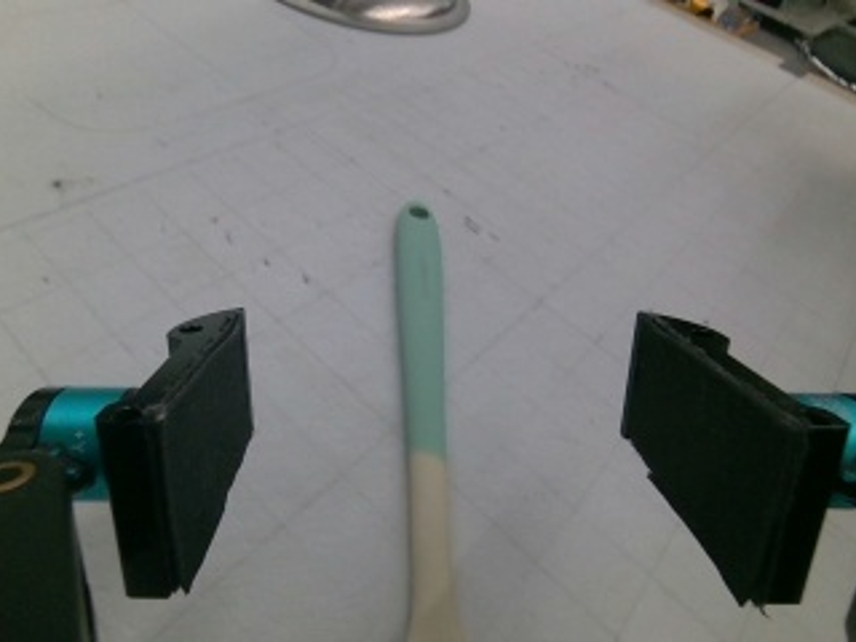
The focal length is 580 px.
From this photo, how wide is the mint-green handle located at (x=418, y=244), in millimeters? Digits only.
14
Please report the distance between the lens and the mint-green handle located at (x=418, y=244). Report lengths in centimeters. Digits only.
20.4
